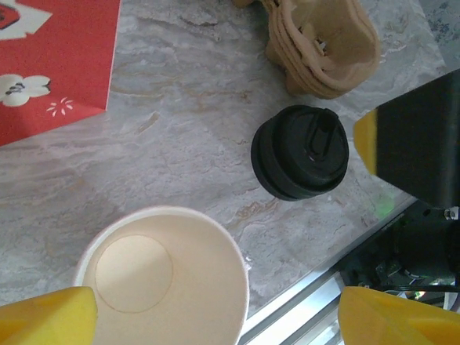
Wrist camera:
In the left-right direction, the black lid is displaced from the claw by 0.075 m right.
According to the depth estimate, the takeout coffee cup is 0.257 m from the camera.
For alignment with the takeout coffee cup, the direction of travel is left.
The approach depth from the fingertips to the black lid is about 0.197 m.
